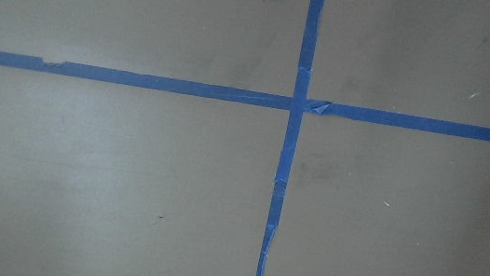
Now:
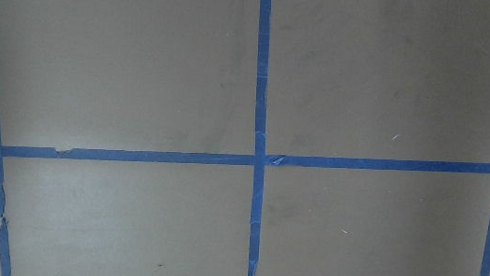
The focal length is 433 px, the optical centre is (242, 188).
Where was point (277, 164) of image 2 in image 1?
[318, 112]
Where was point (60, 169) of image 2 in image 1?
[47, 86]
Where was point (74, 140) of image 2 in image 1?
[67, 50]
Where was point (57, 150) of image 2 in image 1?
[44, 62]
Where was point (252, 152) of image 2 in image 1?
[291, 93]
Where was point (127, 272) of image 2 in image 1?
[120, 221]
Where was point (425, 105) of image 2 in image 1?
out of view
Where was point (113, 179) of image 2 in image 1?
[112, 107]
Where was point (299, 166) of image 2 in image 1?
[346, 118]
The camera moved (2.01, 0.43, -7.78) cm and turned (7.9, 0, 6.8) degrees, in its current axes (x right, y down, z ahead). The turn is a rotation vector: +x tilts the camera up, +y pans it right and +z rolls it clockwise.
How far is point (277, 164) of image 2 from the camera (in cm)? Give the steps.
Match in image 1: (318, 112)
Lens distortion: small
With the camera's turn undone = (318, 112) rotated by (-7.9, 0, -6.8) degrees = (311, 164)
Shift in x = 311 − 277 = 34 px
Pixels from centre = 311 − 242 = 69 px
Depth = (focal length × move right − pixels from centre × move ahead) / shift = (433 × 2.01 − 69 × (-7.78)) / 34 = (870.33 − (-536.82)) / 34 = 1407.15 / 34 = 41.4 cm
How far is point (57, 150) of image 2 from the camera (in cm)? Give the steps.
Match in image 1: (44, 62)
Lens distortion: small
With the camera's turn undone = (44, 62) rotated by (-7.9, 0, -6.8) degrees = (39, 148)
Shift in x = 39 − 57 = -18 px
Pixels from centre = 39 − 242 = -203 px
Depth = (focal length × move right − pixels from centre × move ahead) / shift = (433 × 2.01 − (-203) × (-7.78)) / (-18) = (870.33 − 1579.34) / (-18) = -709.01 / (-18) = 39.4 cm
